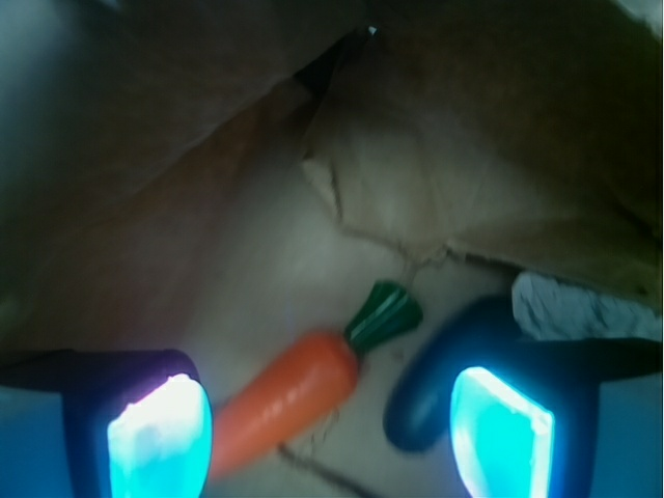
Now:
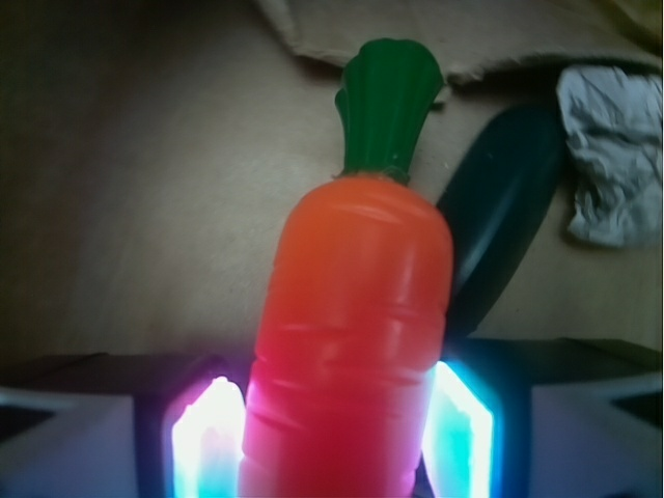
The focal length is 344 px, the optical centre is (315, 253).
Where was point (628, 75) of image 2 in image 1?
[565, 288]
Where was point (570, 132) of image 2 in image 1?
[516, 317]
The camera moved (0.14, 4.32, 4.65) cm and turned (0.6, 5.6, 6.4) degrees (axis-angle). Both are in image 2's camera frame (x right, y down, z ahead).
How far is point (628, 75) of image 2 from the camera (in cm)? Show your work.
Same point in image 1: (565, 288)
Lens distortion: too large to triangulate
Depth ~ 6.7 cm
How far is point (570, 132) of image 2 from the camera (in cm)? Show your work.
Same point in image 1: (516, 317)
Lens distortion: too large to triangulate
Depth ~ 7.3 cm
